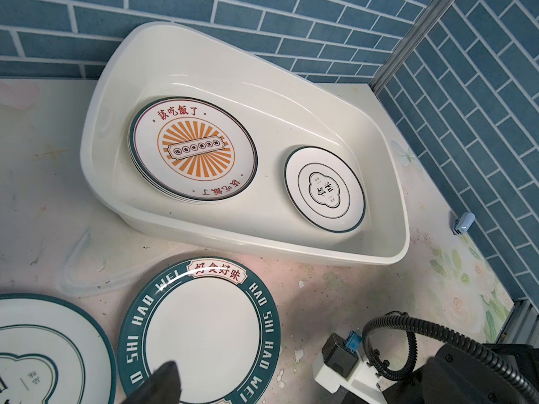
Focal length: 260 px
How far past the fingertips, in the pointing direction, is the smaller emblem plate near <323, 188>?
42.5 cm
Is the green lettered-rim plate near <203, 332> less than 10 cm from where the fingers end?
no
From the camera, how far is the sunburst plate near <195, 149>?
40.8 cm
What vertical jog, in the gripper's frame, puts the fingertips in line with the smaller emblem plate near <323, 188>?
down by 9.9 cm
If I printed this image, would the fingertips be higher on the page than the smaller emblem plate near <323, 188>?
no
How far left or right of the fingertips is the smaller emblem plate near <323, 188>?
right by 5.0 cm
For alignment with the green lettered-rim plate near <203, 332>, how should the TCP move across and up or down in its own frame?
left by 11.5 cm, down by 17.4 cm
